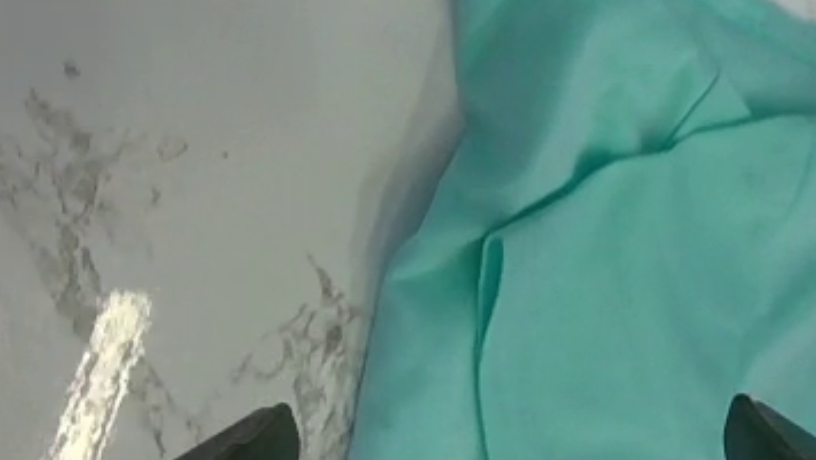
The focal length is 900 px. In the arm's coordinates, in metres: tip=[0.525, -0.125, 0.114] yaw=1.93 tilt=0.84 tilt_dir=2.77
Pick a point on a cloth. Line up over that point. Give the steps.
Cloth: pixel (683, 180)
Spot straight below the gripper: (274, 294)
Error right in the image ~ 0.130 m
Error up in the image ~ 0.019 m
Image right, in the arm's axes = (cos(yaw), sin(yaw)) = (cos(1.93), sin(1.93)) = (-0.352, 0.936)
Image up, in the arm's axes = (-sin(yaw), cos(yaw)) = (-0.936, -0.352)
Move = error right * image right + error up * image up = 0.130 * (-0.352, 0.936) + 0.019 * (-0.936, -0.352) = (-0.064, 0.115) m
Target = tip + move = (0.525, -0.125) + (-0.064, 0.115) = (0.461, -0.010) m
Distance to move = sqrt((-0.064)**2 + 0.115**2) = 0.132 m
Lined up before moving (within 0.02 m)? 0.132 >= 0.02, so no
